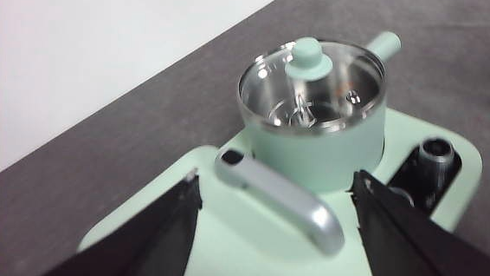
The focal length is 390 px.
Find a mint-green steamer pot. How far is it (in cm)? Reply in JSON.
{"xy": [312, 136], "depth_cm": 35.6}
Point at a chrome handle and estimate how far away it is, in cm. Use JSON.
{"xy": [280, 194], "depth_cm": 32.9}
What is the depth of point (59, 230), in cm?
49.3
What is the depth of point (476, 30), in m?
0.70
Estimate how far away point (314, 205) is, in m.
0.31
